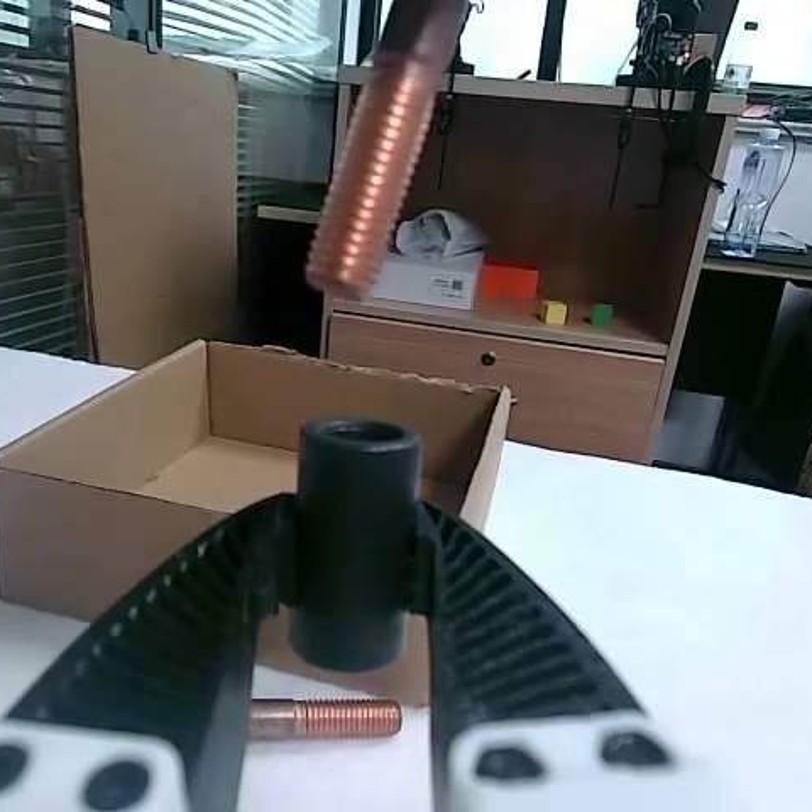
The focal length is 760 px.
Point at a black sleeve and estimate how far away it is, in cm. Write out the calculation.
Pixel: (357, 466)
Edges: (349, 672), (363, 419)
Apparent span = sqrt((363 - 349)^2 + (672 - 419)^2) = 253 px
Real span: about 4.2 cm
Depth = focal length * real span / apparent span = 760 * 4.2 / 253 = 12.6 cm
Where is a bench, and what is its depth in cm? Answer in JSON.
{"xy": [699, 592], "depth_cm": 30.9}
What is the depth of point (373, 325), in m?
1.178
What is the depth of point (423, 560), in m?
0.123
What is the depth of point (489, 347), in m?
1.140
